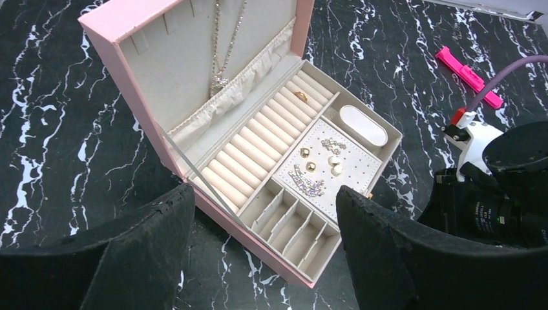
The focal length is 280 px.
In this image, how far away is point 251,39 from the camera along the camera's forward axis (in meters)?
0.28

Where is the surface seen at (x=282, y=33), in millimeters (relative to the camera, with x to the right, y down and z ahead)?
(15, -145, 325)

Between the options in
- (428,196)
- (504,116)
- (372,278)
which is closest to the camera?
(372,278)

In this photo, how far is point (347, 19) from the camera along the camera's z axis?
0.55m

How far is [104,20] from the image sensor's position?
14.2cm

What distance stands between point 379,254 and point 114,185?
0.34m

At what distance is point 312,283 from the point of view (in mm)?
274

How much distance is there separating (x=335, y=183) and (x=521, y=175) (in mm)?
162

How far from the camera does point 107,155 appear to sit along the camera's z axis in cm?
35.4

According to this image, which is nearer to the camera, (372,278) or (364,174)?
(372,278)

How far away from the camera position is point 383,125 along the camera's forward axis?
0.36 meters

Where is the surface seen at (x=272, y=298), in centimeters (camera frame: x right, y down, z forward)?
(0.4, 17.1, 33.7)

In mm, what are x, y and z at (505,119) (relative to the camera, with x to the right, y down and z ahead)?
(465, -75, 543)

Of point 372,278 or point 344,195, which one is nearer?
point 372,278

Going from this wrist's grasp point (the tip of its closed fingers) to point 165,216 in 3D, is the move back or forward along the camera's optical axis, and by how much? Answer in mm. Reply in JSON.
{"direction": "back", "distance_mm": 42}

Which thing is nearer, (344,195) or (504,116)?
(344,195)

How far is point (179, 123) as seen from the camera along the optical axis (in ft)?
0.85

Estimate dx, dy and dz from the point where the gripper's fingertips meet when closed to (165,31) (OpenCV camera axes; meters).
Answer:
(-0.066, -0.101, 0.034)

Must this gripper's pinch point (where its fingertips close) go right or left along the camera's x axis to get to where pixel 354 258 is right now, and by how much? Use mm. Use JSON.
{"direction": "right", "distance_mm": 39}

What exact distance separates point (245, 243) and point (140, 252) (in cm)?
25.7

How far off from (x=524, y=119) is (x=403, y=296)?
68.6cm

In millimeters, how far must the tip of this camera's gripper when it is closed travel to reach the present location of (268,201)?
175

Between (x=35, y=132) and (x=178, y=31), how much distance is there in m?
0.28

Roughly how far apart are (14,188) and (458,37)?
0.82 m

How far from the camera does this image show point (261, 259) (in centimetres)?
34.3

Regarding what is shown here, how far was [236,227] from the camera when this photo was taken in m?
0.29

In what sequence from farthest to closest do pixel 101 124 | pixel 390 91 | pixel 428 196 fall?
pixel 390 91 → pixel 428 196 → pixel 101 124
